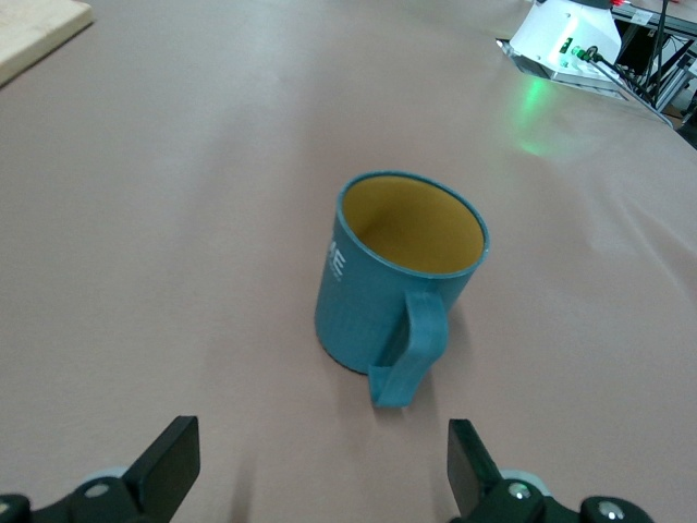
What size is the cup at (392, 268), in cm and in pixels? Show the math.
True size: about 11.9 cm
Edges: (349, 368), (432, 181)
Size in pixels = sqrt((432 - 349)^2 + (368 - 181)^2) = 205 px
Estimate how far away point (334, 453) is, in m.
0.22
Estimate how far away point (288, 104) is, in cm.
48.0
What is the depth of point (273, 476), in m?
0.20
